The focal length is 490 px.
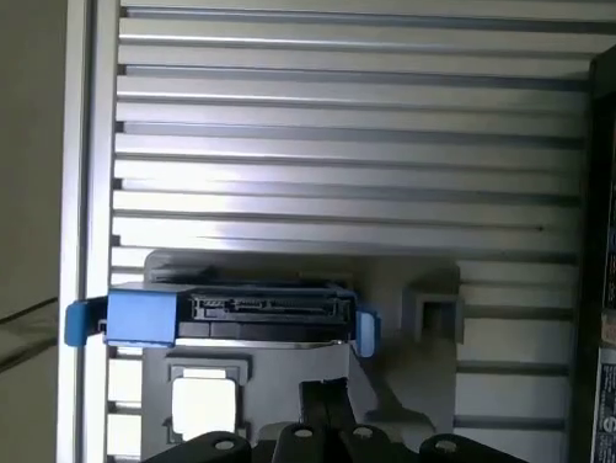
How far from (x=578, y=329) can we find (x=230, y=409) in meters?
0.25

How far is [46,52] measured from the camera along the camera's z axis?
3.734 feet

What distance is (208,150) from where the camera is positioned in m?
0.34

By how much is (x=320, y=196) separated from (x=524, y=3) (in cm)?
20.0

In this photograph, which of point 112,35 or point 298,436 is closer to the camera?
point 298,436

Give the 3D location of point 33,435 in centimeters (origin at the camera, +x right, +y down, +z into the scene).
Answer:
(-64.1, 47.6, 107.9)

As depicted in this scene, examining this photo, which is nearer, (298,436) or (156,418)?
(298,436)

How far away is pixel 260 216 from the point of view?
1.123ft

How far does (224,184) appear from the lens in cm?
34.2

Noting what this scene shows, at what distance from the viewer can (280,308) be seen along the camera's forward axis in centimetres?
19.2

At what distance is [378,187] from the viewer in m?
0.34

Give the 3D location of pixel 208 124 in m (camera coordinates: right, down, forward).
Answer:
(-0.071, -0.075, 0.345)

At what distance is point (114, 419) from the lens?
0.34 metres

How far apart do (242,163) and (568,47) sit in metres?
0.24

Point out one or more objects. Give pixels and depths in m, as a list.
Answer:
- chip [197,405]: 0.321 m
- table slats [344,110]: 0.348 m

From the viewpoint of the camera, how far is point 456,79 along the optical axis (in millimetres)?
353

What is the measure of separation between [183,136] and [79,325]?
0.20 meters
